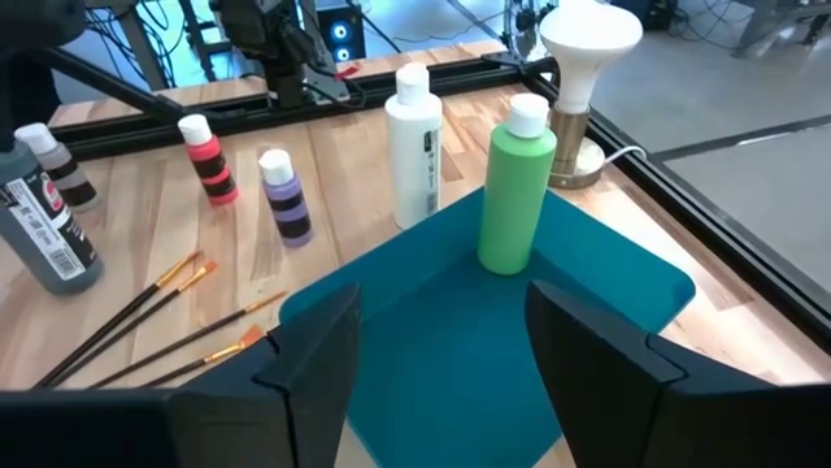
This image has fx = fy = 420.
(1) Quick one: lateral offset from the jaws to the dark-handled brush seen at 125,311 (m)? Format: JSON Use signs: + is right.
Solution: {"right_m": -0.269}
(2) Sideways, where's the green bottle seen at 523,141 compared to the fingertips (m)? Format: JSON Count right as positive.
Solution: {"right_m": 0.070}
(3) Does the robot need to move its hand up or down, as its camera sees things, to point at the dark-handled brush seen at 125,311? Format: JSON
Solution: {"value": "down"}
(4) whats the distance gripper tips -> the white bottle seen at 413,105
I need it in m. Format: JSON
Solution: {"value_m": 0.273}
(5) How far forward until the jaws are level with the teal tray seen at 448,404 (m)? Format: JSON
Solution: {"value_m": 0.152}
(6) Would you say the end effector should go up or down, in its camera view, to point directly at the teal tray? Format: JSON
Solution: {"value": "down"}
(7) How much higher or lower than the tool line is the green bottle seen at 523,141, as seen by the wrist camera (m)? Format: JSON Positive means down.
Solution: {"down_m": -0.008}
(8) How far forward until the jaws are level with the green bottle seen at 523,141 (m)? Format: JSON
Solution: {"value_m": 0.216}
